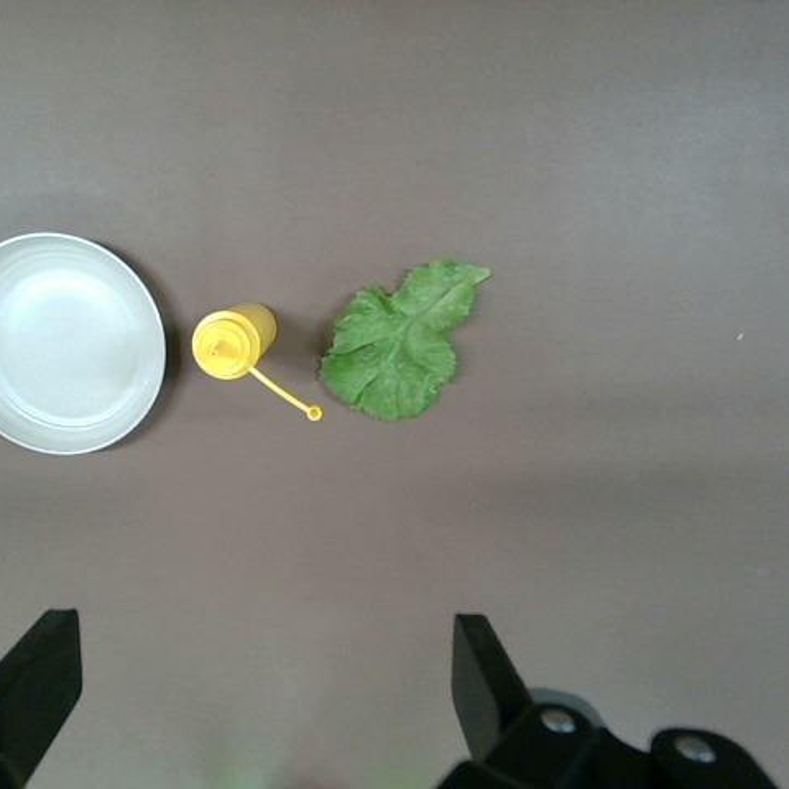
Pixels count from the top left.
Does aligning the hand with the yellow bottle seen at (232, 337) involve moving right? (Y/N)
N
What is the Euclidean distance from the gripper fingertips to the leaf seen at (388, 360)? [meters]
Close to 0.431 m.
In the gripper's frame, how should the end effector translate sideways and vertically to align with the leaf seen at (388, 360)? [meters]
Aligning the claw with the leaf seen at (388, 360) in the tool frame takes 0.082 m right and 0.044 m up.
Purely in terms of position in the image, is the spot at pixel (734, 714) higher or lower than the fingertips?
In the image, the spot at pixel (734, 714) appears lower than the fingertips.
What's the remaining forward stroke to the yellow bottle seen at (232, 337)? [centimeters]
Approx. 28.2 cm.
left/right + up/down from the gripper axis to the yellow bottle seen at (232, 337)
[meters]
Move the gripper 0.043 m left and 0.068 m up.
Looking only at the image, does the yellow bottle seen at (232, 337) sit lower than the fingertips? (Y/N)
N.
